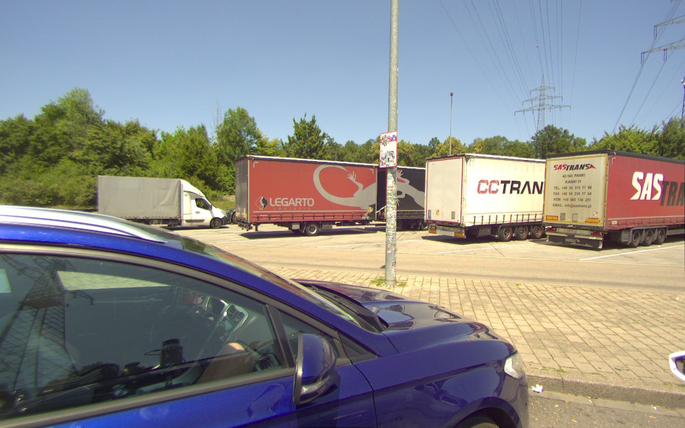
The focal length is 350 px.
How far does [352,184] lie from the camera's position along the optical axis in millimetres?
20353

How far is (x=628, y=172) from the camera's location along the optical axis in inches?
601

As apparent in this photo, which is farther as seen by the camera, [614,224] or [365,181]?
[365,181]

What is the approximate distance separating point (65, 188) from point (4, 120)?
2125 cm

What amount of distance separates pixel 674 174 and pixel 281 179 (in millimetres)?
19958

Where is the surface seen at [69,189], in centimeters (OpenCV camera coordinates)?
(-2222, -206, 2830)

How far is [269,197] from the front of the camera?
58.5 feet

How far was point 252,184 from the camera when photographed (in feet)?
57.0

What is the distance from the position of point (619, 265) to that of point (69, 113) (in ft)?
164

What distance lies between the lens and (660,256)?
1271 centimetres

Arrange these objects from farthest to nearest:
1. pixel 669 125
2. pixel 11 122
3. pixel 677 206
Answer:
pixel 11 122 > pixel 669 125 > pixel 677 206

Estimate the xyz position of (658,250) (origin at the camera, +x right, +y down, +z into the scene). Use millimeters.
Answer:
(12278, 1297, 13756)

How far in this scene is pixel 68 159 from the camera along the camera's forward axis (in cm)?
4034

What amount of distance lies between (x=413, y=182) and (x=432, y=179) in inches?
206

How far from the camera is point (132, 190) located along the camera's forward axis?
68.6 ft

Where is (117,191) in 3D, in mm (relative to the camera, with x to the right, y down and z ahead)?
(-13332, -1427, 20588)

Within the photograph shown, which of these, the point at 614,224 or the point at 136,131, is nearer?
the point at 614,224

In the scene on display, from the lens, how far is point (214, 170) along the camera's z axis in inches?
1526

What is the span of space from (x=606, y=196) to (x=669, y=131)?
107 ft

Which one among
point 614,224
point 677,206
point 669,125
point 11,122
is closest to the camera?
point 614,224

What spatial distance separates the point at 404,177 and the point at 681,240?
1427 centimetres

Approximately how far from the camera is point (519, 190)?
58.7 feet
